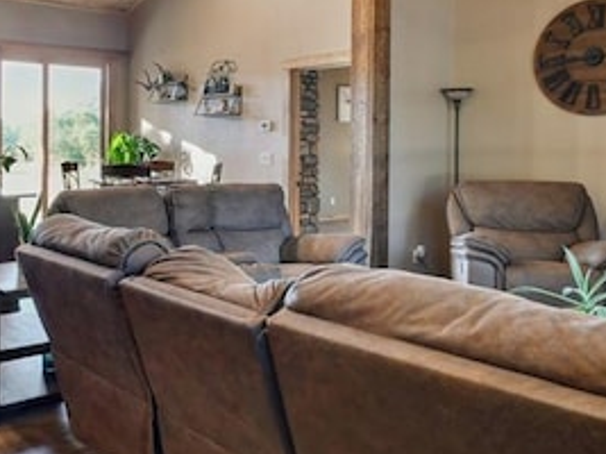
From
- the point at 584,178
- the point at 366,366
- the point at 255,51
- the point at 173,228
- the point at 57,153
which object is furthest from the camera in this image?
the point at 57,153

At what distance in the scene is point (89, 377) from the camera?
2586 mm

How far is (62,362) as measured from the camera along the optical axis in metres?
2.76

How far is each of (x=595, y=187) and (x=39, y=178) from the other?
5.86 meters

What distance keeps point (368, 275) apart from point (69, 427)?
1974mm

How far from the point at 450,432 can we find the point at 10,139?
7530 mm

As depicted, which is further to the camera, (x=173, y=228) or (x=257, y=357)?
(x=173, y=228)

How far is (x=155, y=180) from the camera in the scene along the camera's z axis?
7254mm

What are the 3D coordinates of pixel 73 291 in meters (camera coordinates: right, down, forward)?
(-0.78, 0.21, 2.36)

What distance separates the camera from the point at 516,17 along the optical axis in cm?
569

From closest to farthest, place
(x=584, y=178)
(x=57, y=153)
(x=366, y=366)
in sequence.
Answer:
(x=366, y=366), (x=584, y=178), (x=57, y=153)

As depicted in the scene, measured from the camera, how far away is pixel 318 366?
1.55 metres

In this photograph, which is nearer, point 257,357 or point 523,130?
point 257,357

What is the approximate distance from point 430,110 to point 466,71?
0.47m

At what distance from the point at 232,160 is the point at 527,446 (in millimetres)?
6236

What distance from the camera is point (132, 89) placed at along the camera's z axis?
28.5 feet

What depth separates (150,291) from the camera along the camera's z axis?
199cm

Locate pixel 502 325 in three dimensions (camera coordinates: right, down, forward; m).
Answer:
(0.35, 0.17, 1.39)

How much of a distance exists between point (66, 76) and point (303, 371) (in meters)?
7.55

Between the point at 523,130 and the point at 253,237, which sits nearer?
the point at 253,237

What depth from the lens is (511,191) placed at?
17.8 feet

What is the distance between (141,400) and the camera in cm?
233

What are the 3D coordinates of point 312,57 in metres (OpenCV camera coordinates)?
(0.07, -1.55, 6.39)
